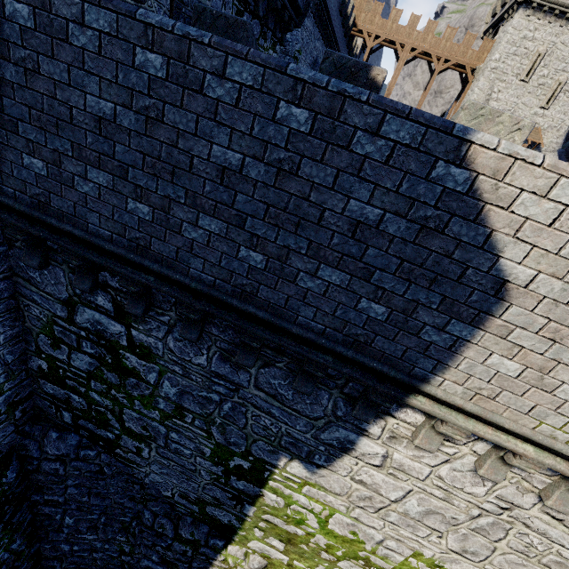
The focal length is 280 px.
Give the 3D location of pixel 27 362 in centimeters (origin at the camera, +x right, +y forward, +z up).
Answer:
(-585, 647, -177)

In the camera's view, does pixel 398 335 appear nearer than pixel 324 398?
Yes

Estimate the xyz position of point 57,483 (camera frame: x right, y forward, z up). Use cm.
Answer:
(-605, 758, -530)

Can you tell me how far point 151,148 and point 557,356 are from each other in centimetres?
479

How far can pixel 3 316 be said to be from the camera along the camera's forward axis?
5496 millimetres

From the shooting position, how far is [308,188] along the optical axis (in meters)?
2.85

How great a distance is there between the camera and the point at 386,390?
12.2ft

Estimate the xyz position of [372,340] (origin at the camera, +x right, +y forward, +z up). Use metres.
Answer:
(1.04, 3.38, -0.67)

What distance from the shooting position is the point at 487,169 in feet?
7.90

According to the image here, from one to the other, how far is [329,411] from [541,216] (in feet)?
12.5

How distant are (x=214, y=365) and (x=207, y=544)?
6.16 meters

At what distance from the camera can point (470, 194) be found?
2514 mm

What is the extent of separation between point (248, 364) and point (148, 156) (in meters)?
3.14

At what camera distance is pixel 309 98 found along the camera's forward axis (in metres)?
2.53

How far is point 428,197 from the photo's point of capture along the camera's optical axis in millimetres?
2609

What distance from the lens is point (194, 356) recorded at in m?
5.00

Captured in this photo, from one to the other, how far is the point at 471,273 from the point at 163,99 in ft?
11.5

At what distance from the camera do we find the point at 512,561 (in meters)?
5.08

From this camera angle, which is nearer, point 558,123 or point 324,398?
point 324,398

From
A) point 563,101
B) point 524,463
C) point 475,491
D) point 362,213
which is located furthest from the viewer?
point 563,101

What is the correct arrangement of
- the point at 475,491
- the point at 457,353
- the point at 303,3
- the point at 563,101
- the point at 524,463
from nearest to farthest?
1. the point at 457,353
2. the point at 524,463
3. the point at 475,491
4. the point at 303,3
5. the point at 563,101

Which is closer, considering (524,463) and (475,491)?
(524,463)

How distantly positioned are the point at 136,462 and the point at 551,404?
8371 millimetres
